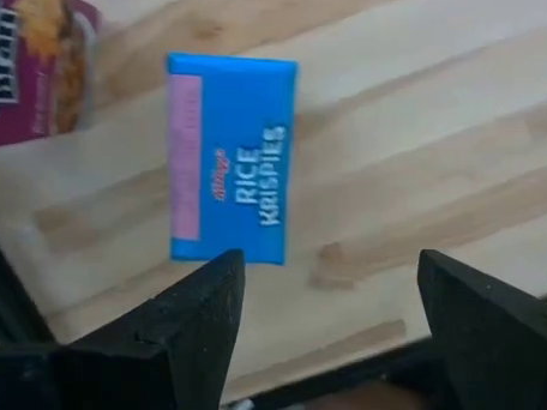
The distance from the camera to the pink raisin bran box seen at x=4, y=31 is 15 cm.
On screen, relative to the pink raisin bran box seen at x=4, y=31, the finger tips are lower.
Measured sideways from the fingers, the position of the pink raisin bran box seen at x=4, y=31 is 13 cm to the left.
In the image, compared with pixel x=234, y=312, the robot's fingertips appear higher.
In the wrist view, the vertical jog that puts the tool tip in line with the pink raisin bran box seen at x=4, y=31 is 7 cm up.
